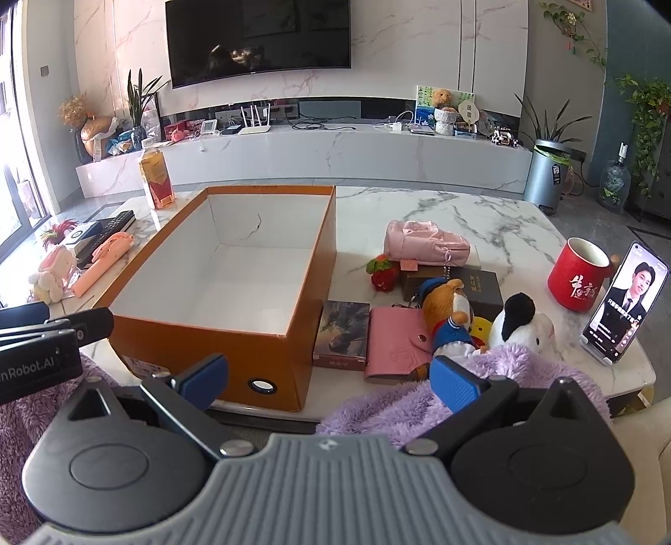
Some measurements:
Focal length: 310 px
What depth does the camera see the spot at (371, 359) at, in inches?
12.7
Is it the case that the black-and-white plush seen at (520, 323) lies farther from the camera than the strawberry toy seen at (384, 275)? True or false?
false
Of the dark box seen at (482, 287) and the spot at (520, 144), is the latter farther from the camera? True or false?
true
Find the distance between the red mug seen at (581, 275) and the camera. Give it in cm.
34.3
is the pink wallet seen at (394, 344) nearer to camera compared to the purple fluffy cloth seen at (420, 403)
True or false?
false
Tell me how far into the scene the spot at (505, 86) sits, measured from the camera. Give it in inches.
60.6
